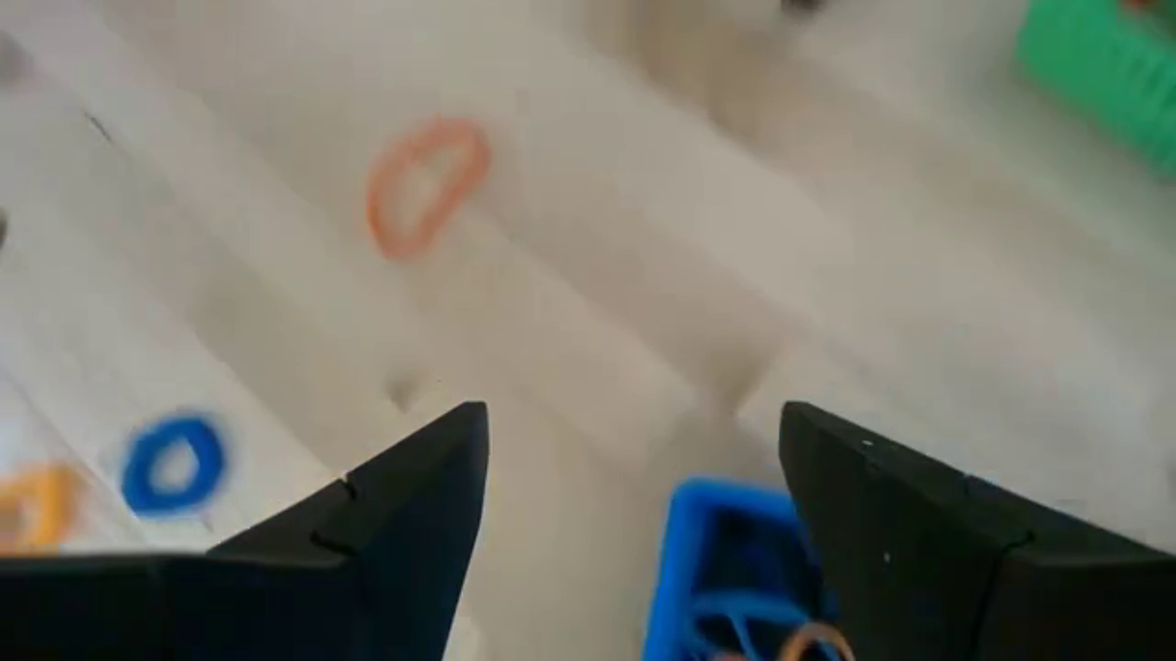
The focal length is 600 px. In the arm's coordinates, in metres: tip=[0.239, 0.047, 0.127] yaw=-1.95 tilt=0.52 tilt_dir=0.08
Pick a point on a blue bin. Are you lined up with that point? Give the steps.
Blue bin: pixel (741, 584)
Where the gripper would land: (696, 408)
Error right in the image ≈ 0.017 m
Error up in the image ≈ -0.063 m
Image right, in the arm's axes = (cos(yaw), sin(yaw)) = (cos(-1.95), sin(-1.95)) = (-0.370, -0.929)
Image up, in the arm's axes = (-sin(yaw), cos(yaw)) = (0.929, -0.370)
Move = error right × image right + error up × image up = 0.017 × (-0.370, -0.929) + (-0.063) × (0.929, -0.370) = (-0.065, 0.008) m
New position = tip + move = (0.239, 0.047) + (-0.065, 0.008) = (0.174, 0.055) m
Length of the move = √((-0.065)² + 0.008²) = 0.065 m
Lined up (within 0.02 m)? 0.065 ≥ 0.02, so no
